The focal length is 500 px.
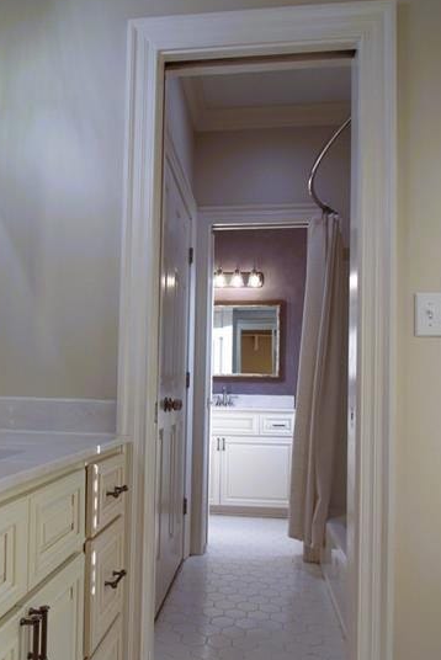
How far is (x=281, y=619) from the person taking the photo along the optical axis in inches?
83.6

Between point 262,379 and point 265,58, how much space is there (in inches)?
120

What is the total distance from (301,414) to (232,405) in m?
1.35

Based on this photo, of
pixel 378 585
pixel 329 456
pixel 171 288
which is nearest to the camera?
pixel 378 585

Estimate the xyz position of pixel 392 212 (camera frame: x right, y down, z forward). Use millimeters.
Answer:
(479, -325, 1490)

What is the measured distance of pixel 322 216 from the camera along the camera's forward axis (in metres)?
2.99

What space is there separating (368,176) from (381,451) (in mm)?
786

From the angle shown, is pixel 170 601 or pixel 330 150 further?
pixel 330 150

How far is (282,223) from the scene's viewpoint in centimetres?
316

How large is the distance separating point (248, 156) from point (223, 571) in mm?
2418

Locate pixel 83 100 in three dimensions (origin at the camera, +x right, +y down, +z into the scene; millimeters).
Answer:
(-433, -714, 1614)

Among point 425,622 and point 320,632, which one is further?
point 320,632

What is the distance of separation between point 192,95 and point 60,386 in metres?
2.03

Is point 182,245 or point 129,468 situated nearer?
point 129,468

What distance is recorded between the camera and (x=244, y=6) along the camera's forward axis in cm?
163

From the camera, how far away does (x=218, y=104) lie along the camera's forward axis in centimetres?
305

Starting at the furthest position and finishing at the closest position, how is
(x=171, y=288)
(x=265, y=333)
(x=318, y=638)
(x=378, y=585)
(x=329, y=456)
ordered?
(x=265, y=333), (x=329, y=456), (x=171, y=288), (x=318, y=638), (x=378, y=585)

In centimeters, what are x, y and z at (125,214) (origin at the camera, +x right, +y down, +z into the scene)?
(-29, -34, 154)

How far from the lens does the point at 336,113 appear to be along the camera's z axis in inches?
123

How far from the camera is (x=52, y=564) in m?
0.88

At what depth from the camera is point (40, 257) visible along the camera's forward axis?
1560mm

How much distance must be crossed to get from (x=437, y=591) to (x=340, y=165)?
240cm

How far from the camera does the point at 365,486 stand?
1412 mm
